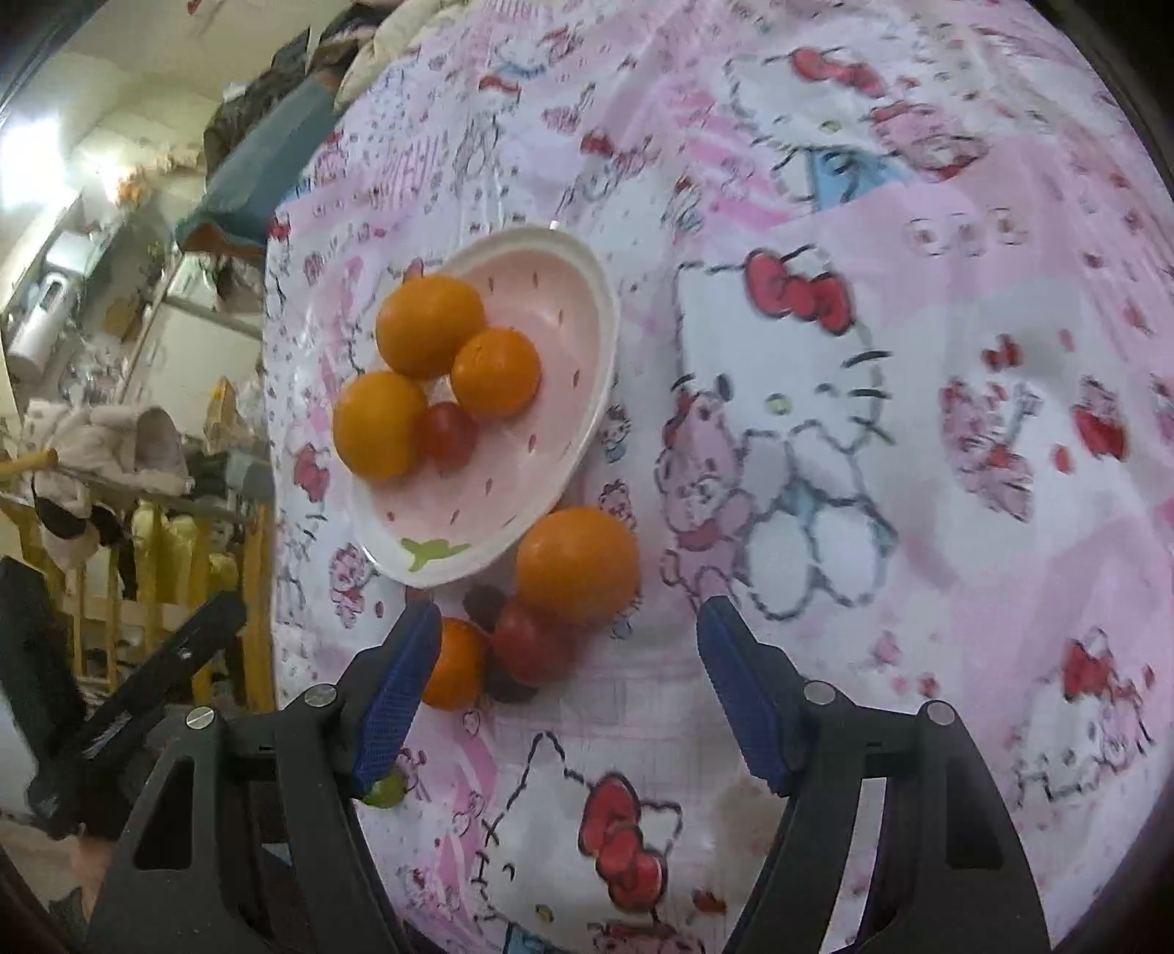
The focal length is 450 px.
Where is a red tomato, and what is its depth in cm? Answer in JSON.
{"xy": [446, 432], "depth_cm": 21.7}
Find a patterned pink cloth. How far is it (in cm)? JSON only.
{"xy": [878, 236], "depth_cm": 12.2}
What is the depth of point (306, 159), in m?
0.432
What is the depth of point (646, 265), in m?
0.186
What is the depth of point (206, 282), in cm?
176.4
